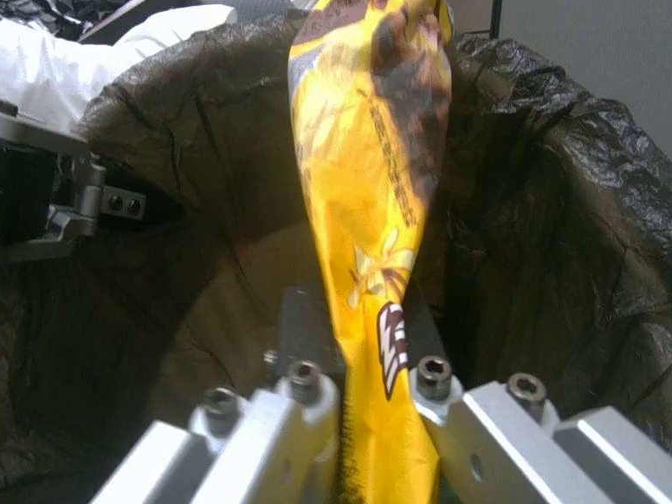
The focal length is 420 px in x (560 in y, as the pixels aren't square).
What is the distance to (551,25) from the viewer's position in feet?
3.154

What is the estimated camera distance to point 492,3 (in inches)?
41.28

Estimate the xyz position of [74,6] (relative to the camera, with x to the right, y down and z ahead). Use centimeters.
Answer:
(-94.4, -66.5, 145.7)

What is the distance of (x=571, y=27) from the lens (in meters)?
0.934

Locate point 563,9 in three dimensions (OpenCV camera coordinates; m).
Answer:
(0.489, -0.394, 0.940)

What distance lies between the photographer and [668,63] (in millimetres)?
835

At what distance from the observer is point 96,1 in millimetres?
1497

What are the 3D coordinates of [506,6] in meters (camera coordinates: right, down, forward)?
(0.400, -0.436, 1.023)

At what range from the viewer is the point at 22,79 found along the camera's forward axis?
70.4cm

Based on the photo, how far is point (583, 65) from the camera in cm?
93.1

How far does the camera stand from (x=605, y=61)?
0.903 meters

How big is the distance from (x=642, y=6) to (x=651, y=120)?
16.5cm

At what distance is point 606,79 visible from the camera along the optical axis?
35.67 inches
